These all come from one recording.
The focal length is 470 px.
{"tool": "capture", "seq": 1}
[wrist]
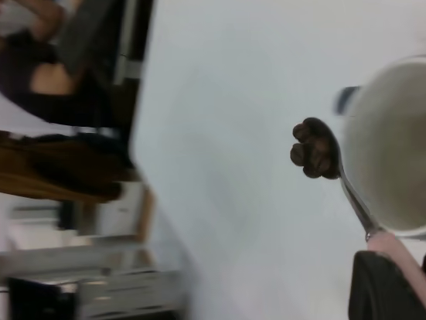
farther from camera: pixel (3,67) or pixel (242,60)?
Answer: Pixel (3,67)
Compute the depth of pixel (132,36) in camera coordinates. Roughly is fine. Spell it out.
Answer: One hundred twenty centimetres
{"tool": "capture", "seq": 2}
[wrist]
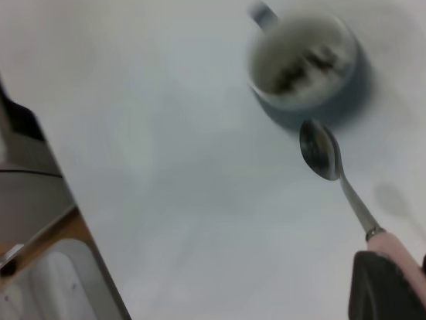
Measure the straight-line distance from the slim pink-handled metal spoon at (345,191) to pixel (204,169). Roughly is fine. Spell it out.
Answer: Fourteen centimetres
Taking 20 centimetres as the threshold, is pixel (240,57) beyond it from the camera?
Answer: Yes
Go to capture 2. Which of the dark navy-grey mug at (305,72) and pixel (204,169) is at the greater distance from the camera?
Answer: Pixel (204,169)
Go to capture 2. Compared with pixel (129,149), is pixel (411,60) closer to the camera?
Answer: Yes
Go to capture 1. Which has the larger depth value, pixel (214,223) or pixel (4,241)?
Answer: Pixel (4,241)
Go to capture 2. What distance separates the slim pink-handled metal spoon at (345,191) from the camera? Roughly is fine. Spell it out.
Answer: Forty centimetres
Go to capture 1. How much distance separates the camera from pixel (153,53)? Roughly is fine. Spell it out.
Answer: Seventy-six centimetres
